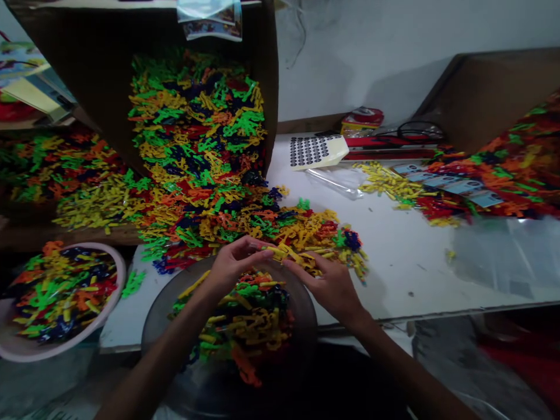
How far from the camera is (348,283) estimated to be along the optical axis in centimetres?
27.0

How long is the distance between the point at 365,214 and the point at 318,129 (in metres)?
0.786

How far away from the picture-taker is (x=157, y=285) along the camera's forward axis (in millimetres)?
470

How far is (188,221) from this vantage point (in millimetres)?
555

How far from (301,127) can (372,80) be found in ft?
1.413

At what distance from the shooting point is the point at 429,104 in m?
1.082

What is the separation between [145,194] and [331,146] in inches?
33.50

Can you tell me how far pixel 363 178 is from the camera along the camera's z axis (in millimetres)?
824

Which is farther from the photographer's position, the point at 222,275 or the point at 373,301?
the point at 373,301

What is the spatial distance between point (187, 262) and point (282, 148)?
870mm

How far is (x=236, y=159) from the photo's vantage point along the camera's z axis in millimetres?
675

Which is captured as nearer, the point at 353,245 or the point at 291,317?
the point at 291,317

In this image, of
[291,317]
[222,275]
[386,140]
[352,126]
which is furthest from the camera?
[352,126]

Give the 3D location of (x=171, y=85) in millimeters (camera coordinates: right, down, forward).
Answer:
(-368, -556, 575)

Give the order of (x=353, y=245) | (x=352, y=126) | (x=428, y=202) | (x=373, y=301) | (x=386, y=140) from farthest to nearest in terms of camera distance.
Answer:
(x=352, y=126) > (x=386, y=140) > (x=428, y=202) > (x=353, y=245) > (x=373, y=301)

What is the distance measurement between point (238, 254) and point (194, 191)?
402mm

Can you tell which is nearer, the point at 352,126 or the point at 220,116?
the point at 220,116

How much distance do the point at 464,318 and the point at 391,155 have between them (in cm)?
105.9

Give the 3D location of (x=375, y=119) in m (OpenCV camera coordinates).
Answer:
(0.485, -0.625, 1.006)

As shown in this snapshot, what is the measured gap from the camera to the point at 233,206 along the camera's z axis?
1.889ft

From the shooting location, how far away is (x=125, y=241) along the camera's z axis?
22.00 inches

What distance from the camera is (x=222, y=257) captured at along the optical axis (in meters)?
0.291

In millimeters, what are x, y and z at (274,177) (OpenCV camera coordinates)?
(-31, -200, 852)
